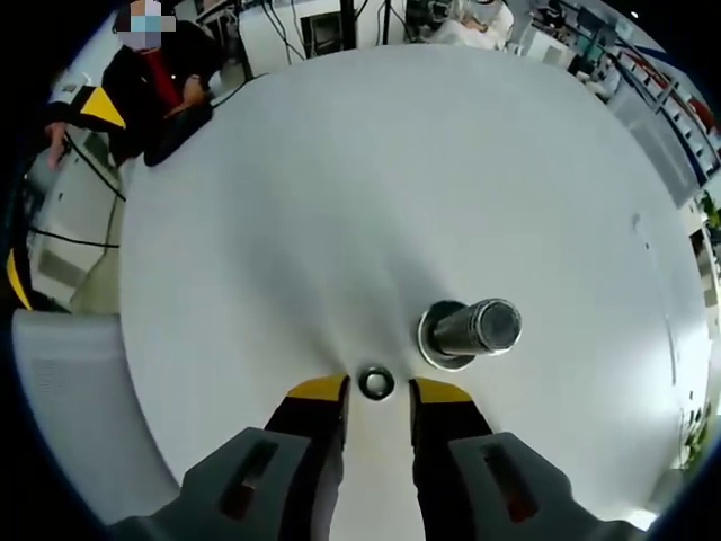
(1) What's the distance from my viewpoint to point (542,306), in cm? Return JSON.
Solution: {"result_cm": 13.3}
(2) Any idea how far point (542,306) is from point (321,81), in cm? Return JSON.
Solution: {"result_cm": 31.4}
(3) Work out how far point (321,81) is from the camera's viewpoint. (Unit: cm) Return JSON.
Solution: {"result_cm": 20.8}
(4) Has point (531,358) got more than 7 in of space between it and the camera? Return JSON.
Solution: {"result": false}
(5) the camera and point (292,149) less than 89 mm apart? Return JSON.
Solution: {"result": false}
